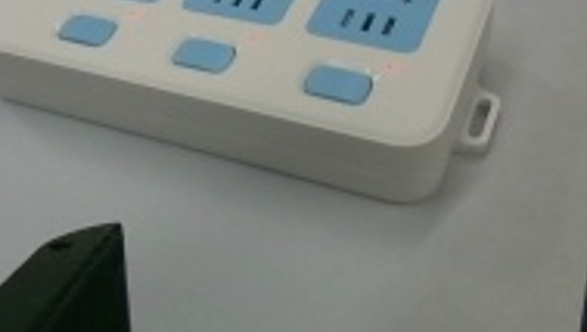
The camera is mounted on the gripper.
<question>In this picture, how far from the camera is the spot at (250, 314)?
(A) 9 cm (B) 39 cm (C) 18 cm</question>
<answer>(C)</answer>
<question>Guess how far the power strip @ (228, 44) is from the lens.
(A) 29 cm (B) 41 cm (C) 59 cm (D) 20 cm</question>
<answer>(D)</answer>
<question>Compute the depth of the spot at (514, 116) in camera coordinates.
(A) 7 cm (B) 21 cm (C) 13 cm</question>
<answer>(B)</answer>
<question>How far from the camera would you say the spot at (423, 66) is?
(A) 5 cm (B) 9 cm (C) 39 cm (D) 19 cm</question>
<answer>(D)</answer>
<question>I'd like the distance from the camera to the spot at (361, 221).
(A) 70 cm (B) 133 cm (C) 37 cm (D) 20 cm</question>
<answer>(D)</answer>
